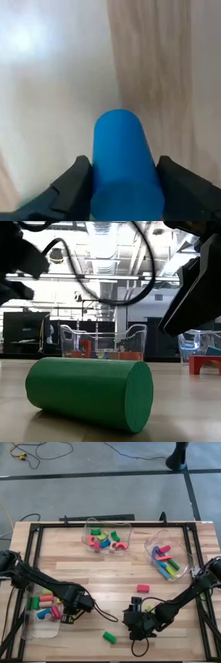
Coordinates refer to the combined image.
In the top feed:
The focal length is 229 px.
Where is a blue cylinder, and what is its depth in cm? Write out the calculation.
Position in the image: (124, 169)
Endpoints: (94, 168), (155, 170)
Size in pixels = √((155 - 94)² + (170 - 168)²) = 61 px
True size ≈ 2.4 cm
Depth = focal length × true size / size in pixels = 229 × 2.4 / 61 = 9.0 cm
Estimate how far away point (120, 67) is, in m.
0.135
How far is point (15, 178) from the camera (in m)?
0.165
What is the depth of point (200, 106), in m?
0.148
